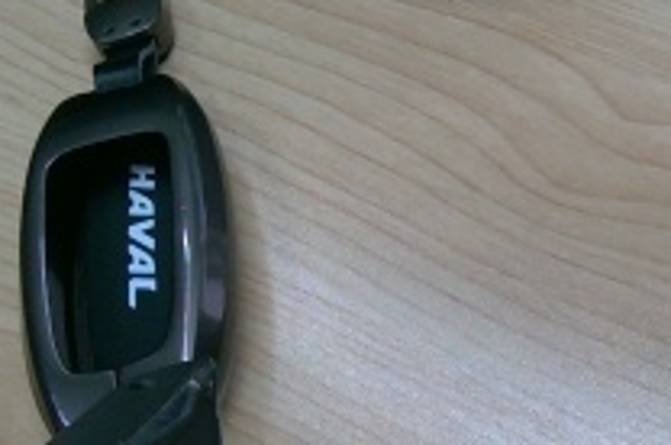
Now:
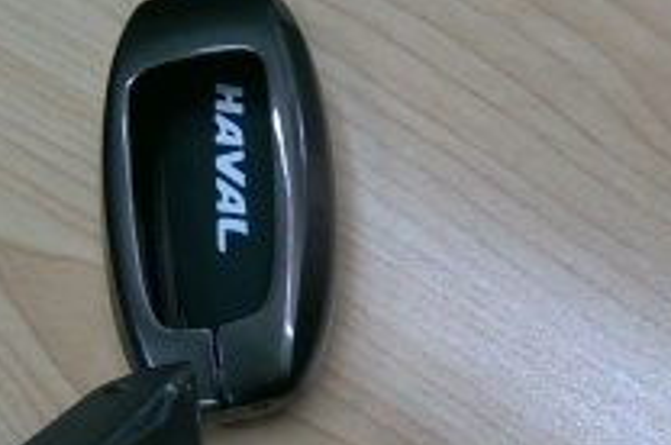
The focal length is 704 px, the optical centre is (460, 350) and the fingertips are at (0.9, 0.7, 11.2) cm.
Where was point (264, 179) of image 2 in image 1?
[166, 236]
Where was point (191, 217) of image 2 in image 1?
[105, 280]
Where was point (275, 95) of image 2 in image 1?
[178, 166]
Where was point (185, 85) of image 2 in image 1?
[104, 170]
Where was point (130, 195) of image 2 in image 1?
[44, 260]
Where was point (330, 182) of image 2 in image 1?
[233, 239]
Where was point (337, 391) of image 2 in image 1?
[240, 426]
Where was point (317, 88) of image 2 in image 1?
[221, 162]
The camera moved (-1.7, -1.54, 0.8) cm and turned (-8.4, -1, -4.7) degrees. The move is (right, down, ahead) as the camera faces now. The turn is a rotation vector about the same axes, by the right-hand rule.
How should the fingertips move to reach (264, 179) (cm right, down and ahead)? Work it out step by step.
Same point in image 1: (166, 236)
Lens distortion: small
Without the rotation = (166, 236) rotated by (8.4, 1, 4.7) degrees = (184, 104)
Parallax in x = 184 − 264 = -80 px
Pixels from centre = 184 − 460 = -276 px
Depth = (focal length × move right − pixels from centre × move ahead) / parallax = (704 × (-1.7) − (-276) × 0.8) / (-80) = (-1196.8 − (-220.8)) / (-80) = -976 / (-80) = 12.2 cm
Right of the camera = (x − centre x) × depth / focal length = (264 − 460) × 12.2 / 704 = -3.4 cm
Down from the camera = (y − centre y) × depth / focal length = (179 − 350) × 12.2 / 704 = -3.0 cm
Offset = (right, down, depth) − fingertips = (-3.4, -3.0, 12.2) − (0.9, 0.7, 11.2) = (-4.3, -3.7, 1.0) cm
If I closed now, would that point be between the fingertips? no
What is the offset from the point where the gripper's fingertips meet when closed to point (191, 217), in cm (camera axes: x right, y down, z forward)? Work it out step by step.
Same point in image 1: (105, 280)
Lens distortion: small
Without the rotation = (105, 280) rotated by (8.4, 1, 4.7) degrees = (122, 145)
Parallax in y = 145 − 217 = -72 px
Pixels from centre = 145 − 350 = -205 px
Depth = (focal length × move down − pixels from centre × move ahead) / parallax = (704 × (-1.54) − (-205) × 0.8) / (-72) = (-1084.16 − (-164)) / (-72) = -920.16 / (-72) = 12.8 cm
Right of the camera = (x − centre x) × depth / focal length = (191 − 460) × 12.8 / 704 = -4.9 cm
Down from the camera = (y − centre y) × depth / focal length = (217 − 350) × 12.8 / 704 = -2.4 cm
Offset = (right, down, depth) − fingertips = (-4.9, -2.4, 12.8) − (0.9, 0.7, 11.2) = (-5.8, -3.1, 1.6) cm
If I closed now, would that point be between the fingertips? no
